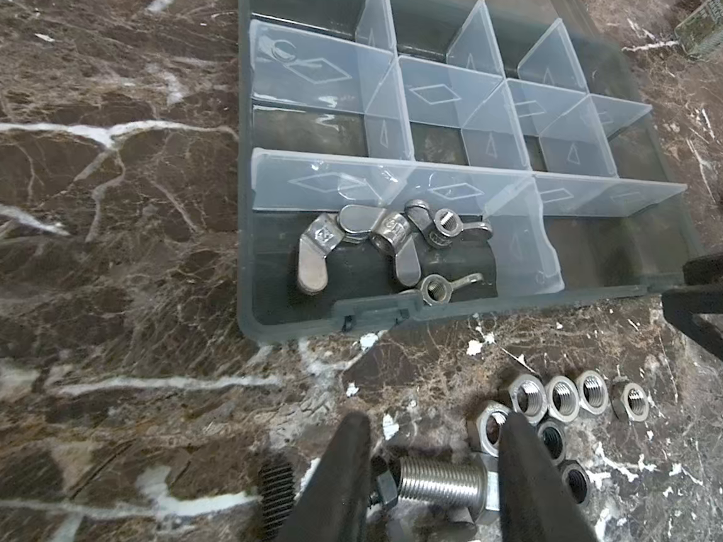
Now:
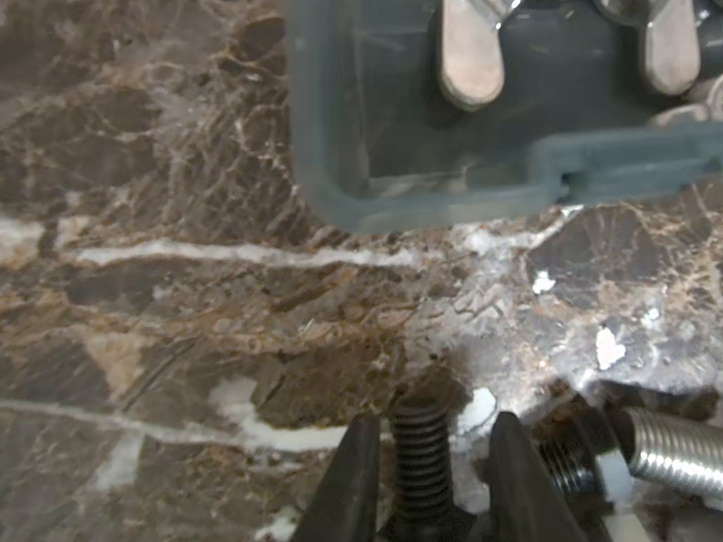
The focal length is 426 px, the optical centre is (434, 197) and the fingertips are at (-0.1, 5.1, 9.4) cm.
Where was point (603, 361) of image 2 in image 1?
[387, 434]
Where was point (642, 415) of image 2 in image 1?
[406, 459]
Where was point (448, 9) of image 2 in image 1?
[301, 249]
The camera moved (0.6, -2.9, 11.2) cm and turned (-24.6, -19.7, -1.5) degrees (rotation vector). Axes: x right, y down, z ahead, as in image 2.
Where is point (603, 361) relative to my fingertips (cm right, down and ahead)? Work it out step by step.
Match in image 1: (387, 434)
Lens distortion: small, but non-square pixels can throw off triangulation
Depth by eye ≈ 11.6 cm
Right of the camera ≈ 4.6 cm
Down from the camera ≈ 4.2 cm
From the fingertips = (right, down, depth) − fingertips = (4.6, 4.2, 11.6) − (-0.1, 5.1, 9.4) = (4.7, -0.9, 2.2) cm
Would closing now pinch that exact spot? no
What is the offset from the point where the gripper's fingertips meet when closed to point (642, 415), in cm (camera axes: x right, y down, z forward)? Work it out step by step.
Match in image 1: (406, 459)
Lens distortion: small
Without the rotation = (406, 459) rotated by (24.6, 19.7, 1.5) degrees = (547, 254)
Shift in y = 254 − 415 = -161 px
Pixels from centre = 254 − 197 = 57 px
Depth = (focal length × move down − pixels from centre × move ahead) ÷ shift = (426 × (-2.9) − 57 × 11.2) ÷ (-161) = (-1235.4 − 638.4) ÷ (-161) = -1873.8 ÷ (-161) = 11.6 cm
Right of the camera ≈ 5.7 cm
Down from the camera ≈ 5.6 cm
From the fingertips = (right, down, depth) − fingertips = (5.7, 5.6, 11.6) − (-0.1, 5.1, 9.4) = (5.8, 0.5, 2.2) cm
Would closing now pinch that exact spot? no
